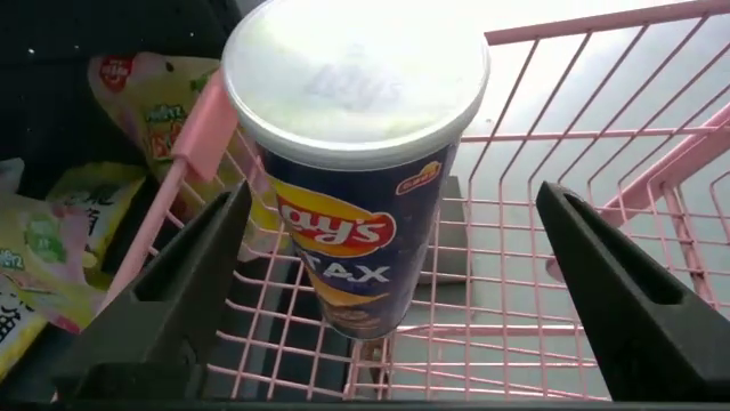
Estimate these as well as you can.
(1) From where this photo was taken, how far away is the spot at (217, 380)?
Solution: Depth: 354 millimeters.
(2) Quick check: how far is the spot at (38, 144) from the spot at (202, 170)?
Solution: Roughly 434 millimeters.
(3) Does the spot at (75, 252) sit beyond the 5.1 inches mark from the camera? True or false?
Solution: true
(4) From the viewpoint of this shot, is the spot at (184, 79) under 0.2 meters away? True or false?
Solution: false
